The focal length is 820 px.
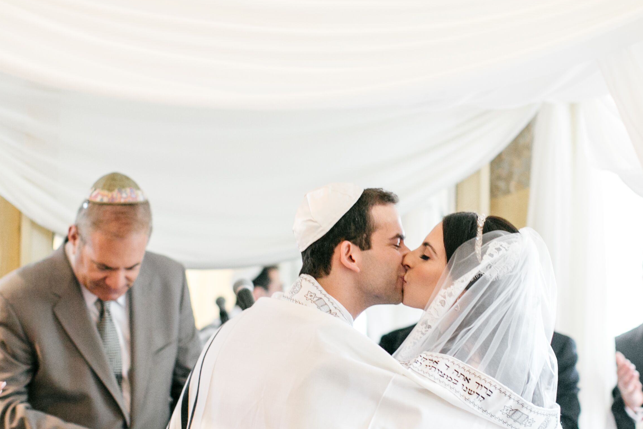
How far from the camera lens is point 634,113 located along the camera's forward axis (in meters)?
2.25

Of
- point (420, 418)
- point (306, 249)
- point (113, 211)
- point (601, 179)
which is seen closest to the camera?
point (420, 418)

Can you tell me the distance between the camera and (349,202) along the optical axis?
237 centimetres

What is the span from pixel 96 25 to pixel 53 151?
1.82 meters

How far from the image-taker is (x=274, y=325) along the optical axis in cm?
209

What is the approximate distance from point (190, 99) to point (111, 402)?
1.48 metres

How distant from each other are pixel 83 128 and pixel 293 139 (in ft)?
3.13

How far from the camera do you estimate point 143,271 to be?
321cm

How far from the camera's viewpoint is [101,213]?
298cm

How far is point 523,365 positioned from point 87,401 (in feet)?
5.59

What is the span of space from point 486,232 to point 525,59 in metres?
0.50

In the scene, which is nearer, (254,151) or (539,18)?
(539,18)

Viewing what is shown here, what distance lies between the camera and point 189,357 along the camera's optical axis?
3.25 metres

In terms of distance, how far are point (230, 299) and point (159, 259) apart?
4.44 feet

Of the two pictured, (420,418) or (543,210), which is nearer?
(420,418)

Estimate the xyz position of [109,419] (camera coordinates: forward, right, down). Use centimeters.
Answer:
(301, -77, 75)

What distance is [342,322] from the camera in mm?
2025

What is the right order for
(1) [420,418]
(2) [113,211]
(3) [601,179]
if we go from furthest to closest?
(3) [601,179] > (2) [113,211] > (1) [420,418]

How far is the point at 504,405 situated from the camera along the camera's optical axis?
1.94 m

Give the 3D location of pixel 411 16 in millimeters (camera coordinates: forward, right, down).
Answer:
(2070, 229, -499)

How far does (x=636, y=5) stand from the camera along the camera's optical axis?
2.08 meters

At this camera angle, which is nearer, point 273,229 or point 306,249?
point 306,249

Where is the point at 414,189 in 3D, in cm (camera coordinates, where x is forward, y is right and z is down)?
(401, 46, -12)
